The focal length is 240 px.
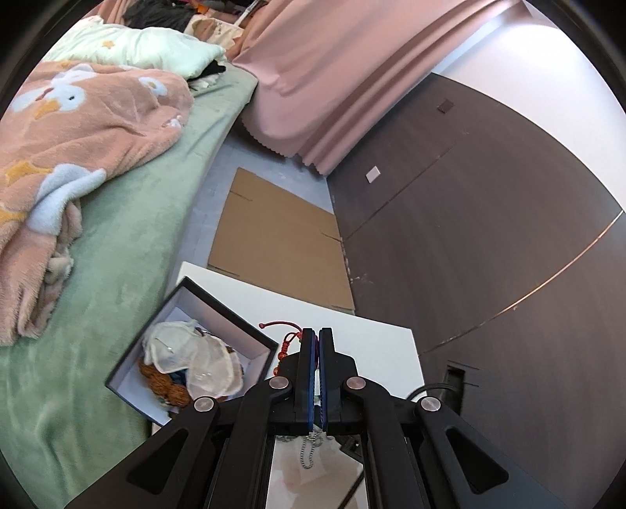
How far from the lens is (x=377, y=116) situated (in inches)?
49.87

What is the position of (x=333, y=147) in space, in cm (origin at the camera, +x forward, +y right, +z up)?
(147.0, 12.4, 84.4)

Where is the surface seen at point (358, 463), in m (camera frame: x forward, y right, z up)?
(0.237, 0.057, -0.249)

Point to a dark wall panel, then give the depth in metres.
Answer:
(489,235), 0.671 metres

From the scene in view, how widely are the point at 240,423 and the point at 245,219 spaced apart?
1.019 m

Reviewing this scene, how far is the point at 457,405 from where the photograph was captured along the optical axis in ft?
0.467

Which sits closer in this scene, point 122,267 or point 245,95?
point 122,267

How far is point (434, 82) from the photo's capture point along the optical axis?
103.2cm

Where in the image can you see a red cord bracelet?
[288, 338]

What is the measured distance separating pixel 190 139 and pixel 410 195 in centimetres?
96.0

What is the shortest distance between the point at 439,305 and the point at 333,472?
2.337 ft

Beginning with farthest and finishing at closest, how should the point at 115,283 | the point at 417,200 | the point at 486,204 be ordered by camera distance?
the point at 417,200 > the point at 486,204 > the point at 115,283

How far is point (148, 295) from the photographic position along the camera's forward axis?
20.9 cm

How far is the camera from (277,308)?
12.03 inches

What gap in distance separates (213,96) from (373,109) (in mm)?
1088

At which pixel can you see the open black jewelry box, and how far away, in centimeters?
[250, 333], 20.6 centimeters

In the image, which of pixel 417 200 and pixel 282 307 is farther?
pixel 417 200

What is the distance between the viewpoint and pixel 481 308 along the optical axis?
0.636 m

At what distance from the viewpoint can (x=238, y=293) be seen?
280 mm

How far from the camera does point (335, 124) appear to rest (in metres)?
1.313
